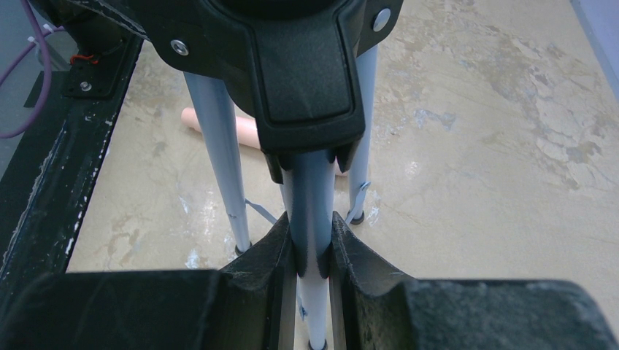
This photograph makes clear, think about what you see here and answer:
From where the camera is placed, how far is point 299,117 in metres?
0.073

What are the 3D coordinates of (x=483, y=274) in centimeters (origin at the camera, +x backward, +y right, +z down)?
(-34.6, 18.5, 10.5)

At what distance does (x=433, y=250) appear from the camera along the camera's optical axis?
0.357 meters

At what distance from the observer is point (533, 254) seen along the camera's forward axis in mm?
355

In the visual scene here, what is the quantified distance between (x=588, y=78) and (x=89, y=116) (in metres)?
0.720

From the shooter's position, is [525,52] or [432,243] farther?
[525,52]

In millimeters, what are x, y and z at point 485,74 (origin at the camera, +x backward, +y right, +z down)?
(-467, 252, -157)

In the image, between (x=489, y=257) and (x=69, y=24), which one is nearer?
(x=489, y=257)

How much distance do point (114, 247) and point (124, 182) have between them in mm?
82

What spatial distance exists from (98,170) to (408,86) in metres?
0.431

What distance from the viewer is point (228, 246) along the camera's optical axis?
35.9cm

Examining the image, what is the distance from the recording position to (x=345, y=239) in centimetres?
10.6

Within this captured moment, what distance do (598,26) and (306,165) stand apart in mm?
676

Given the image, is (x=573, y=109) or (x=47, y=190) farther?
(x=573, y=109)

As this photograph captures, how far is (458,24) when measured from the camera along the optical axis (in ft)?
1.676

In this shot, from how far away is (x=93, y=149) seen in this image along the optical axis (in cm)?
41.1

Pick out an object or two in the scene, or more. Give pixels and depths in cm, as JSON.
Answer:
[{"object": "black tripod hub", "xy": [306, 80], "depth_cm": 7.4}]

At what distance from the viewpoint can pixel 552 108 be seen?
442 mm
